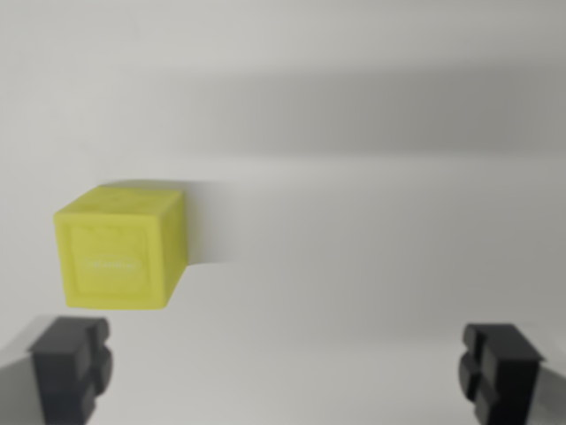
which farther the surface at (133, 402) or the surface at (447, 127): surface at (133, 402)
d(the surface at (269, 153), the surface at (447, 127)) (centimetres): 10.8
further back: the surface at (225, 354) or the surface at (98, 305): surface at (225, 354)
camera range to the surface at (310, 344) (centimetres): 31.5
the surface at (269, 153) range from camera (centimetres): 27.4
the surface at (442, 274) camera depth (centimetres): 29.7
